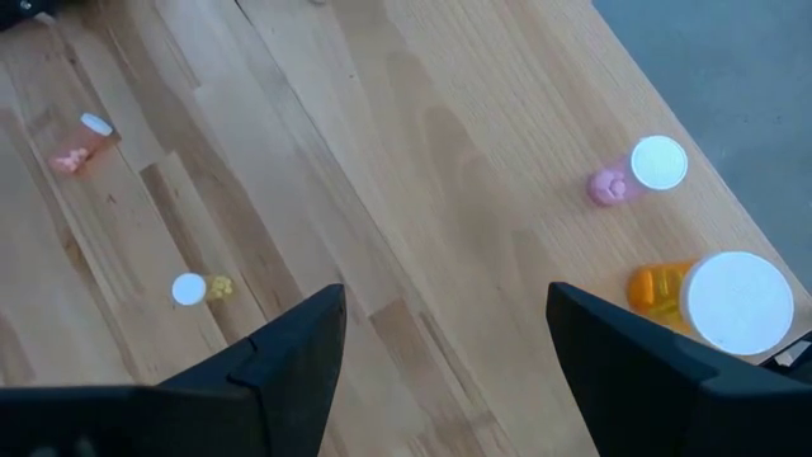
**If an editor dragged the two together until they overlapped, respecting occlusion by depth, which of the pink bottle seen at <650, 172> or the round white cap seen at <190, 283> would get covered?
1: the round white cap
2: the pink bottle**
1

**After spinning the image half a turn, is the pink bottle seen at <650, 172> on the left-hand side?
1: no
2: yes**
2

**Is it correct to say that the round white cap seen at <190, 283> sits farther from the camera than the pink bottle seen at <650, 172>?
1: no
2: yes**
2

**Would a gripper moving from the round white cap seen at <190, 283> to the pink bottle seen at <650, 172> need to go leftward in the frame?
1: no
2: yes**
1

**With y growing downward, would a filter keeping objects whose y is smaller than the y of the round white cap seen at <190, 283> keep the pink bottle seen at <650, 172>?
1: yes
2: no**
1

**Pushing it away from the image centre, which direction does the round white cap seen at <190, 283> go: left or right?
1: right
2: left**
2

